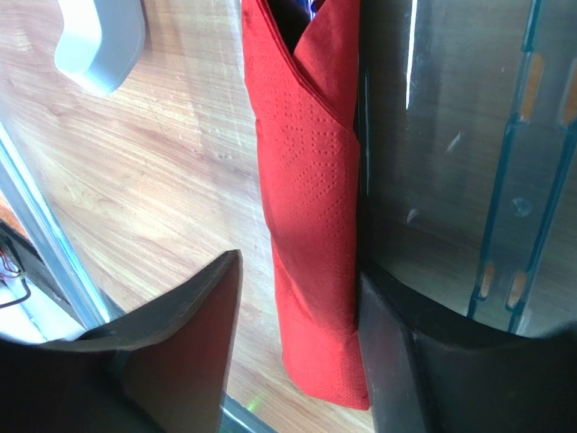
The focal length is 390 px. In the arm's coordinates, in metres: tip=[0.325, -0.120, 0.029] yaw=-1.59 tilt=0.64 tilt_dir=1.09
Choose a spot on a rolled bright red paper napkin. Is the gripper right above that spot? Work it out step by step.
Rolled bright red paper napkin: pixel (312, 207)
Where the gripper would land: (297, 259)
Offset right in the image ≈ 0.013 m
Offset up in the image ≈ 0.035 m
Image right, in the arm's axes = (cos(yaw), sin(yaw)) = (cos(-1.59), sin(-1.59)) = (-0.019, -1.000)
Image up, in the arm's axes = (-sin(yaw), cos(yaw)) = (1.000, -0.019)
Move = offset right · image right + offset up · image up = 0.013 · (-0.019, -1.000) + 0.035 · (1.000, -0.019) = (0.035, -0.014) m
New position = tip + move = (0.325, -0.120) + (0.035, -0.014) = (0.360, -0.134) m
Length of the move = √(0.035² + (-0.014)²) = 0.038 m
Lined up (within 0.02 m)? 0.038 ≥ 0.02, so no
